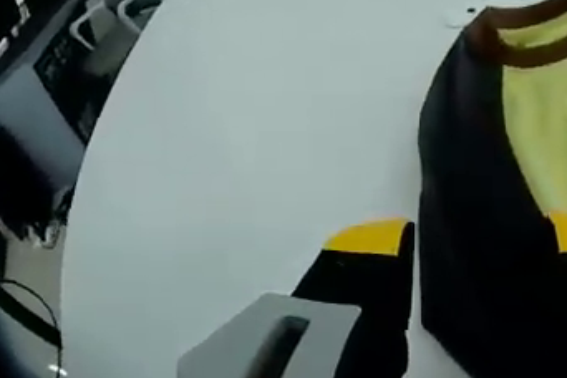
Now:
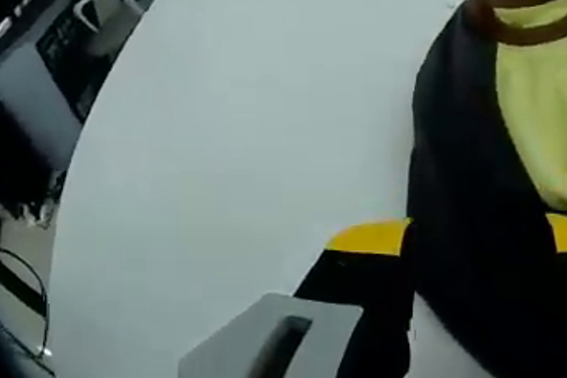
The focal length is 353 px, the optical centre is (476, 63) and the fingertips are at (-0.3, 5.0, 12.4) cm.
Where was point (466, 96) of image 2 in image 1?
[473, 128]
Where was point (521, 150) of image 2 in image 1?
[531, 183]
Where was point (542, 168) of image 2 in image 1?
[553, 201]
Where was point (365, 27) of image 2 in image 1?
[364, 52]
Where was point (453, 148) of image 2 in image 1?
[460, 180]
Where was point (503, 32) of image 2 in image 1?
[508, 55]
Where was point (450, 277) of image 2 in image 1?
[454, 305]
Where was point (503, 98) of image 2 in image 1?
[510, 128]
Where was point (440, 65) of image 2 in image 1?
[443, 95]
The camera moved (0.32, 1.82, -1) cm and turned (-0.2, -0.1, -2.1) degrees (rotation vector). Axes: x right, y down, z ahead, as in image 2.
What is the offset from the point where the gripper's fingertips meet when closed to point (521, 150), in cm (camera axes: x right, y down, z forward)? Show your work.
In image 1: (531, 183)
Lens distortion: too large to triangulate
Depth ≈ 19.3 cm
Right of the camera = (x - centre x) · depth / focal length = (521 - 476) · 19.3 / 353 = 2.5 cm
Down from the camera = (y - centre y) · depth / focal length = (150 - 63) · 19.3 / 353 = 4.8 cm
From the fingertips = (right, down, depth) - fingertips = (2.5, 4.8, 19.3) - (-0.3, 5.0, 12.4) = (2.8, -0.2, 6.9) cm
Between the fingers? no
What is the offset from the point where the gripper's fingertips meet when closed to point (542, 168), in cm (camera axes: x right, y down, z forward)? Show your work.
In image 1: (553, 201)
Lens distortion: too large to triangulate
Depth ≈ 17.7 cm
Right of the camera ≈ 3.5 cm
Down from the camera ≈ 5.5 cm
From the fingertips = (right, down, depth) - fingertips = (3.5, 5.5, 17.7) - (-0.3, 5.0, 12.4) = (3.8, 0.5, 5.3) cm
Between the fingers? no
